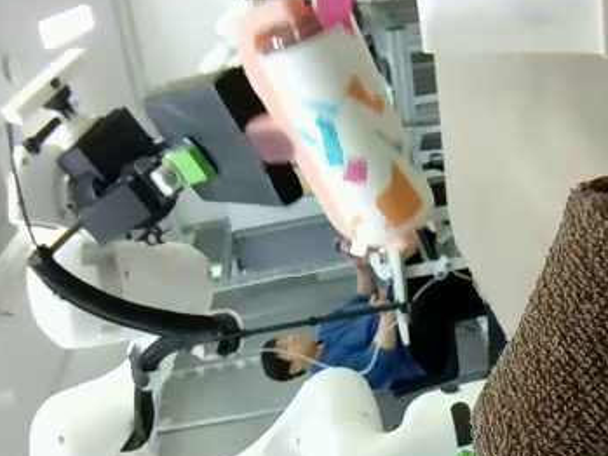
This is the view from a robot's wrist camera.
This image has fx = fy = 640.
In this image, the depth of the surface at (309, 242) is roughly 227 in.
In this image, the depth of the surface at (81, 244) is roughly 19 in.
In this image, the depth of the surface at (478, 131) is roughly 24 in.
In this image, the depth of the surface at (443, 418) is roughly 29 in.
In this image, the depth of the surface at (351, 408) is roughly 30 in.
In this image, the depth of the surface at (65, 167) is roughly 18 in.
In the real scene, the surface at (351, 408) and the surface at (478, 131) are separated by 15 in, point to point.
